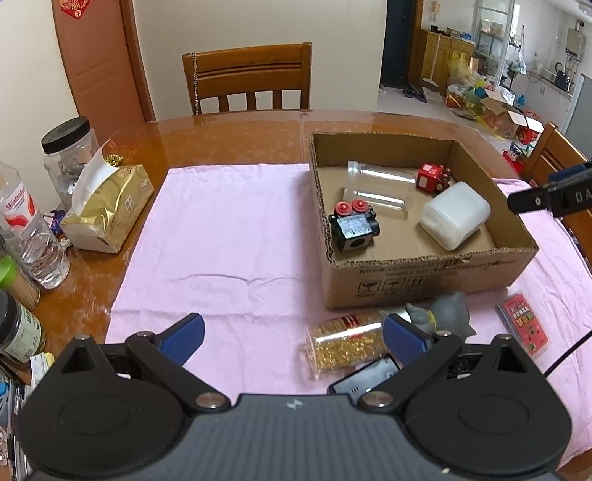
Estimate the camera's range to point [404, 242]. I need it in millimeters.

324

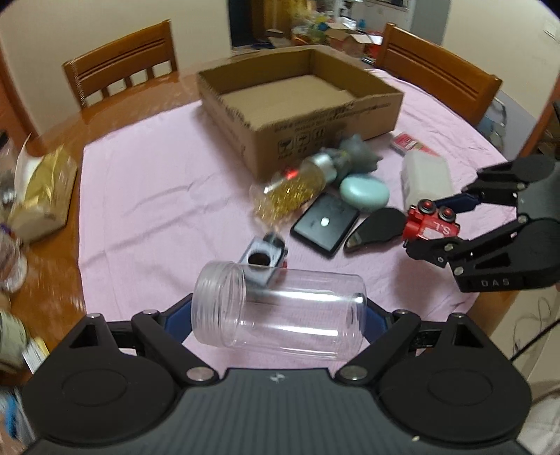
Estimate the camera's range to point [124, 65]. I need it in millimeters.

609

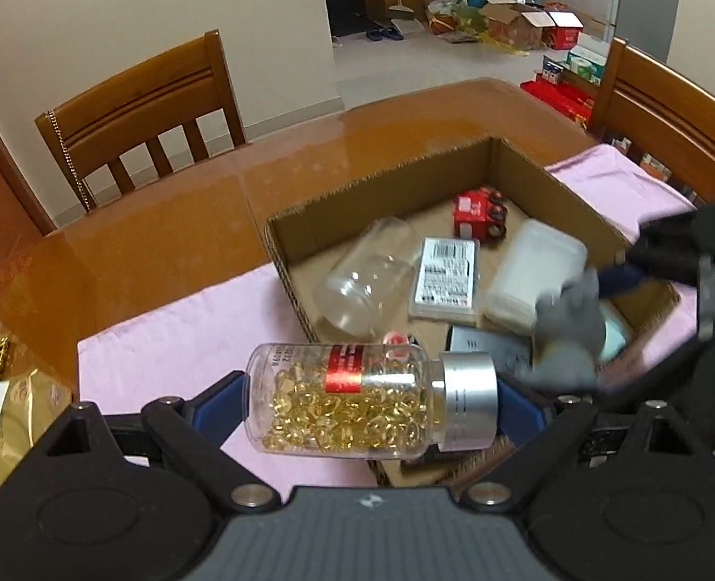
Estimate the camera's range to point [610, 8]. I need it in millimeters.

1430

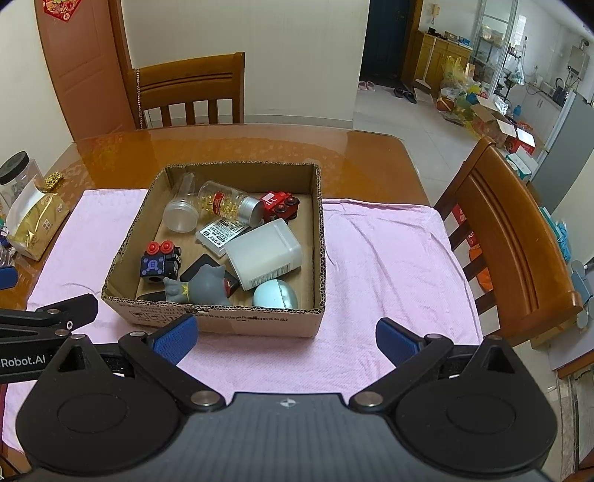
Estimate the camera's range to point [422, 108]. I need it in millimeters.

2600

